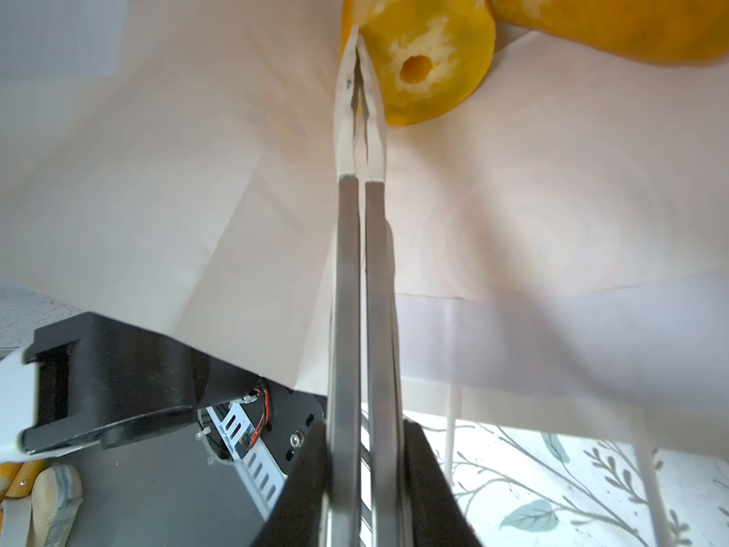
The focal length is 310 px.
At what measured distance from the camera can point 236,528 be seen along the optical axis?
294 mm

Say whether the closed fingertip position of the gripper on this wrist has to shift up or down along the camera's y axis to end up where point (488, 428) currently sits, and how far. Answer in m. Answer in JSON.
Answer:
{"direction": "down", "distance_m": 0.045}

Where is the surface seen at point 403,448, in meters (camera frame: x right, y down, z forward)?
(0.010, 0.043, 0.080)

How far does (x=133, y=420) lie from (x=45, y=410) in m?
0.051

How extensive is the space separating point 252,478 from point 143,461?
0.653ft

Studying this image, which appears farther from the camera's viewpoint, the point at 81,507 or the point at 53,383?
the point at 81,507

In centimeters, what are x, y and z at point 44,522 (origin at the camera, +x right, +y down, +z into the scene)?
(-42.4, 30.9, 41.7)

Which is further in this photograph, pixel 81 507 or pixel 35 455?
pixel 81 507

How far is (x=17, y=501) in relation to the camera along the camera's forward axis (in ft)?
1.417

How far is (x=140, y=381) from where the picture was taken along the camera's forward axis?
0.184 m

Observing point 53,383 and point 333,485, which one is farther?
point 53,383

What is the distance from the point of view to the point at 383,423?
0.259ft

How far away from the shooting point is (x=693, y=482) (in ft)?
0.486

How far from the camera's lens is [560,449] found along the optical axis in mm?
176

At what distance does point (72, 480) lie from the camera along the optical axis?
445mm

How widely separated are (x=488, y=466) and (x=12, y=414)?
27.9cm

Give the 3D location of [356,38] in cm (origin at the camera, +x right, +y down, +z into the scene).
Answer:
(-0.3, -9.6, 13.1)

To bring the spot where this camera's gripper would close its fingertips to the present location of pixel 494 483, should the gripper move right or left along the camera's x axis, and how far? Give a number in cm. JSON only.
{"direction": "right", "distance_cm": 8.1}

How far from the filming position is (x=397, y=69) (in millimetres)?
161

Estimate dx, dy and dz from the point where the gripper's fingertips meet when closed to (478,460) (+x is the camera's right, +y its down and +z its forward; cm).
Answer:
(7.3, 6.4, 10.2)

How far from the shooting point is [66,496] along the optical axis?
43.0 cm

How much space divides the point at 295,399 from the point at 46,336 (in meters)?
0.166

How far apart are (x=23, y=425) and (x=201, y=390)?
0.296 feet

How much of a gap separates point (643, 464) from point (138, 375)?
28.2 centimetres

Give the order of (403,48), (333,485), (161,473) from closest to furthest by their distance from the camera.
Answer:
1. (333,485)
2. (403,48)
3. (161,473)

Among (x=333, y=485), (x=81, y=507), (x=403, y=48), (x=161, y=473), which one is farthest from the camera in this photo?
(x=81, y=507)

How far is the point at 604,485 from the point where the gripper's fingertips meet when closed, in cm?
15.8
